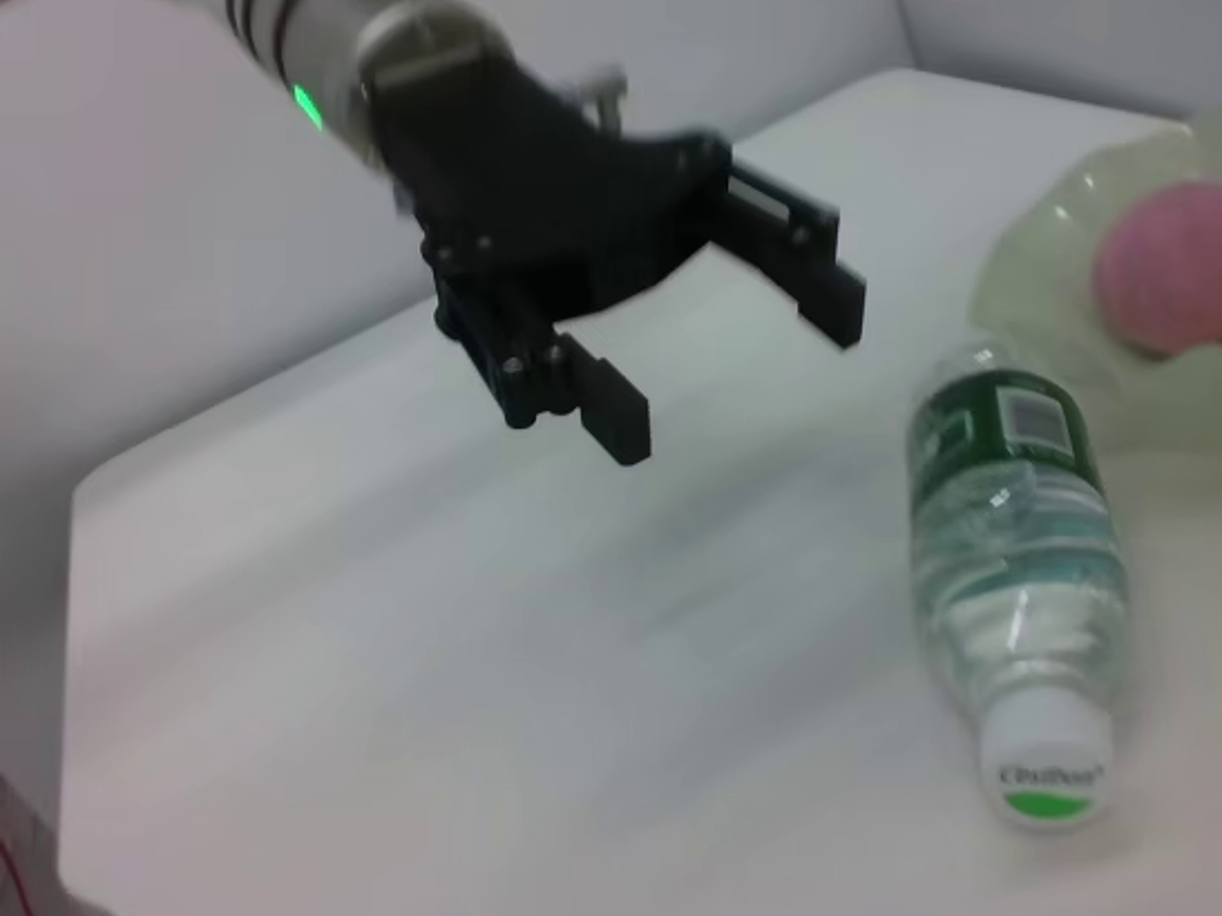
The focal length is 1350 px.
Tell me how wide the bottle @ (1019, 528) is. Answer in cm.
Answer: Around 6 cm.
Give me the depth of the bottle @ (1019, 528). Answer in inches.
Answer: Around 15 in.
